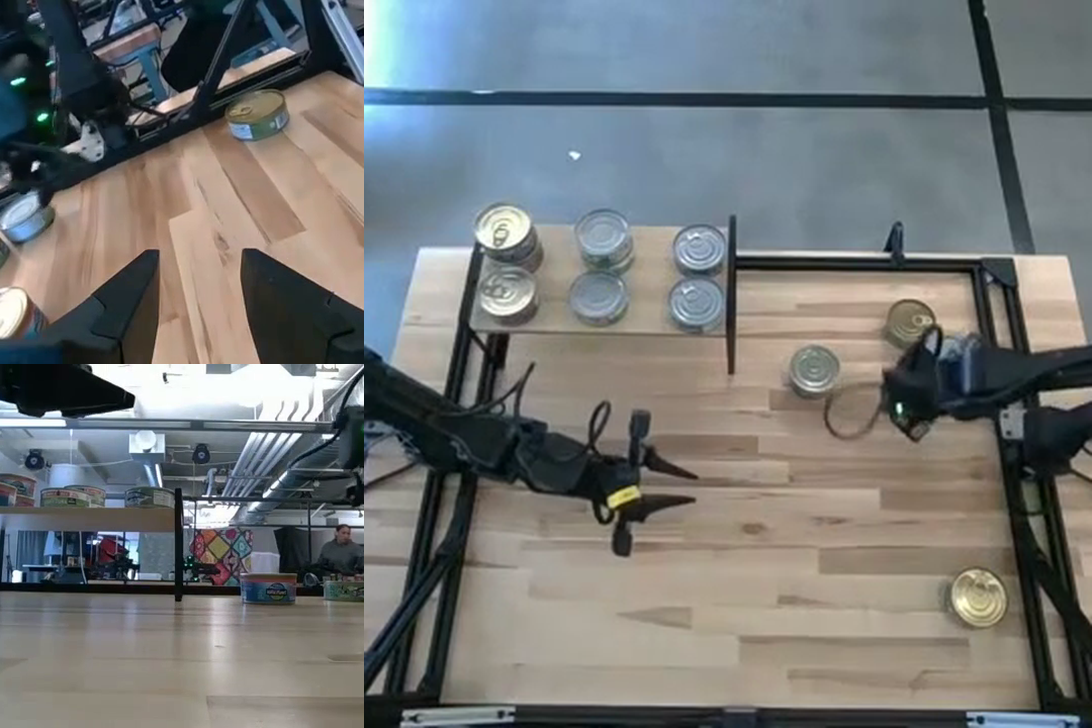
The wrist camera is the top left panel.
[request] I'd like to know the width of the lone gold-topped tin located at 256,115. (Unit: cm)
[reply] 8.3cm
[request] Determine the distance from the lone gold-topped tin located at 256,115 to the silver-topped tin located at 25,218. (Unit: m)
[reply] 0.362m
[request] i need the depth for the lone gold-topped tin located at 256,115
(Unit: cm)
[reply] 49.6cm
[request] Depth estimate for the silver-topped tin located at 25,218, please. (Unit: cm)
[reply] 53.0cm
